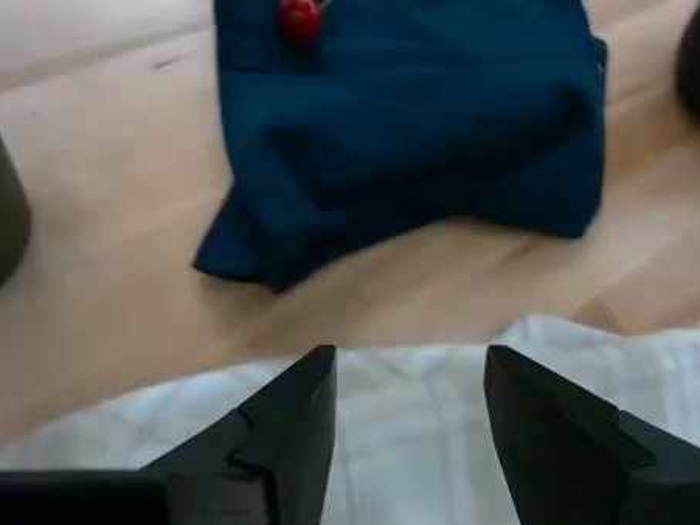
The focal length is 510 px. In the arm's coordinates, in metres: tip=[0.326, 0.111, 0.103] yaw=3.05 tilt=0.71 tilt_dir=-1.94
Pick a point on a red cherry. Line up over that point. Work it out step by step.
Red cherry: at (300, 30)
Going straight down, the gripper lands at: (352, 406)
Error right in the image ≈ -0.026 m
Error up in the image ≈ 0.186 m
Image right, in the arm's axes = (cos(yaw), sin(yaw)) = (cos(3.05), sin(3.05)) = (-0.996, 0.091)
Image up, in the arm's axes = (-sin(yaw), cos(yaw)) = (-0.091, -0.996)
Move = error right × image right + error up × image up = -0.026 × (-0.996, 0.091) + 0.186 × (-0.091, -0.996) = (0.009, -0.188) m
Goal = tip + move = (0.326, 0.111) + (0.009, -0.188) = (0.335, -0.077) m
Distance to move = √(0.009² + (-0.188)²) = 0.188 m
Lined up already (within 0.02 m)? 0.188 ≥ 0.02, so no
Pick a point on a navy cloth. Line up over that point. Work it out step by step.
Navy cloth: at (407, 126)
Going straight down, the gripper lands at: (352, 406)
Error right in the image ≈ 0.023 m
Error up in the image ≈ 0.122 m
Image right, in the arm's axes = (cos(yaw), sin(yaw)) = (cos(3.05), sin(3.05)) = (-0.996, 0.091)
Image up, in the arm's axes = (-sin(yaw), cos(yaw)) = (-0.091, -0.996)
Move = error right × image right + error up × image up = 0.023 × (-0.996, 0.091) + 0.122 × (-0.091, -0.996) = (-0.034, -0.119) m
Goal = tip + move = (0.326, 0.111) + (-0.034, -0.119) = (0.292, -0.008) m
Distance to move = √((-0.034)² + (-0.119)²) = 0.124 m
Lined up already (within 0.02 m)? 0.124 ≥ 0.02, so no
